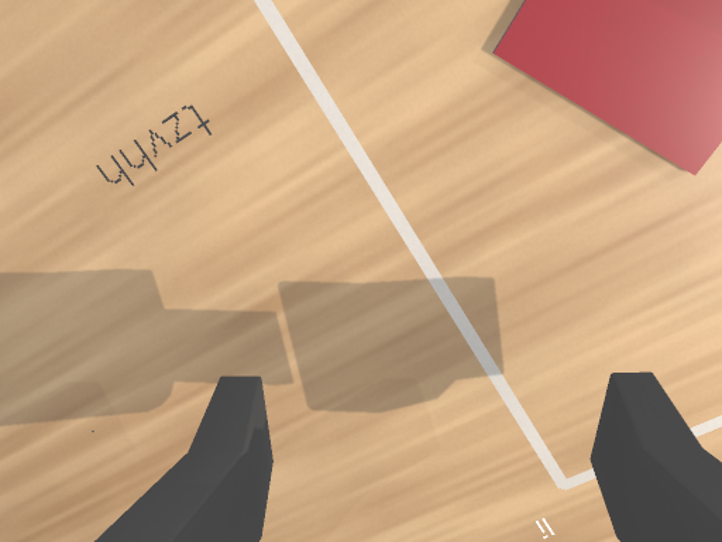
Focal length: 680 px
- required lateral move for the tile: Right
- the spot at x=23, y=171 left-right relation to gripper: Left
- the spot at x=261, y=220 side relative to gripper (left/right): Left
